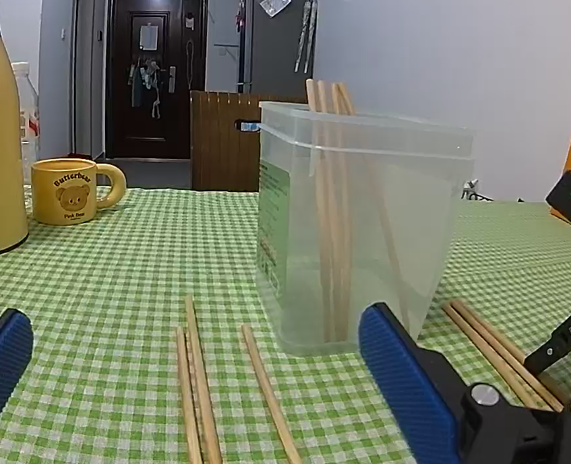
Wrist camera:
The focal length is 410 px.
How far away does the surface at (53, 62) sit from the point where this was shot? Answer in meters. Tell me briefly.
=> In this image, the depth of the surface at (53, 62) is roughly 2.375 m.
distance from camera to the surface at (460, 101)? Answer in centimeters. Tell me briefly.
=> Measured from the camera, the surface at (460, 101) is 140.2 cm away.
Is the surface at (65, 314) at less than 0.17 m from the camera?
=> no
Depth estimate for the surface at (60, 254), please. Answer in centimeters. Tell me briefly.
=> The range from the camera to the surface at (60, 254) is 40.6 cm.
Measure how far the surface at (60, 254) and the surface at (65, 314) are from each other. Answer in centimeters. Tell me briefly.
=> distance from the surface at (60, 254) to the surface at (65, 314) is roughly 13.2 cm
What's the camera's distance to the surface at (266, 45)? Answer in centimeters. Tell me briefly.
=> In camera coordinates, the surface at (266, 45) has a depth of 290.6 cm.
